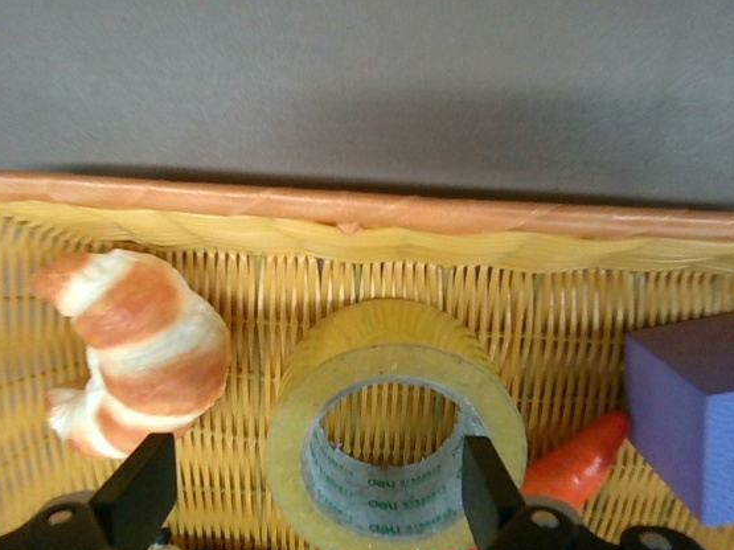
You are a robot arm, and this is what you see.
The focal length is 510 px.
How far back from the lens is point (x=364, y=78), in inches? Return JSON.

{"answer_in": 8.7}

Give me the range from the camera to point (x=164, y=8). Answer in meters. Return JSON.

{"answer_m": 0.211}

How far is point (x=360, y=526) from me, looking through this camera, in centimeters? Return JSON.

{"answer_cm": 23.4}

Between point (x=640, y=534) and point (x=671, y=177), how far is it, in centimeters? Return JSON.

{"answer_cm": 18.5}

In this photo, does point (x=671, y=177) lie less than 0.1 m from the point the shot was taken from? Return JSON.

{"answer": false}

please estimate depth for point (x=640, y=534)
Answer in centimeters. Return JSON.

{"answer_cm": 10.1}

